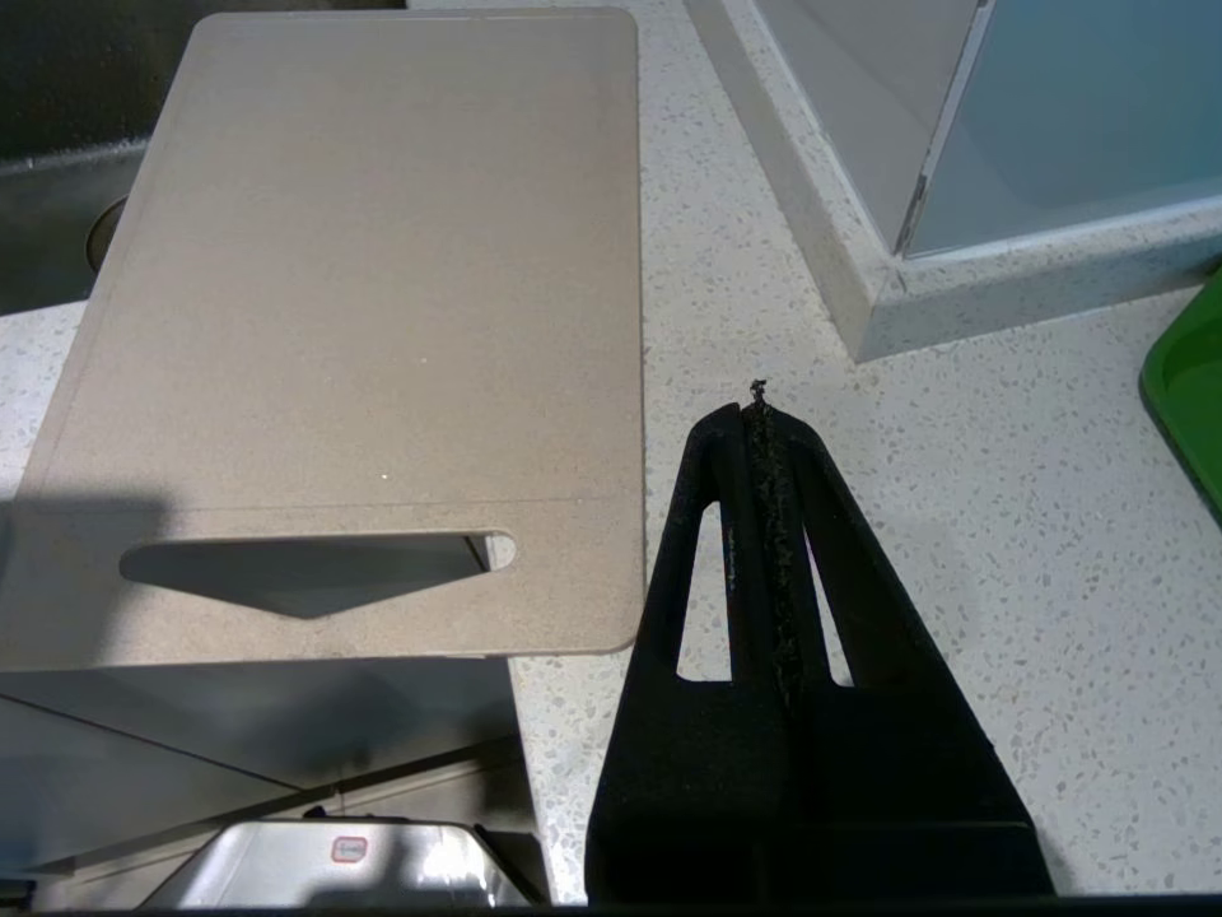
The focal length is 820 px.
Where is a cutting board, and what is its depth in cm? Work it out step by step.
Pixel: (345, 412)
Edges: (75, 342), (639, 333)
Apparent size = sqrt((639 - 75)^2 + (342 - 333)^2) = 564 px
Real size ≈ 25.5 cm
Depth = focal length * real size / apparent size = 820 * 25.5 / 564 = 37.1 cm
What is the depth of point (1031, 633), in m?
0.301
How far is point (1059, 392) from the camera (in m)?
0.353
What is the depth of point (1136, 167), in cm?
31.9
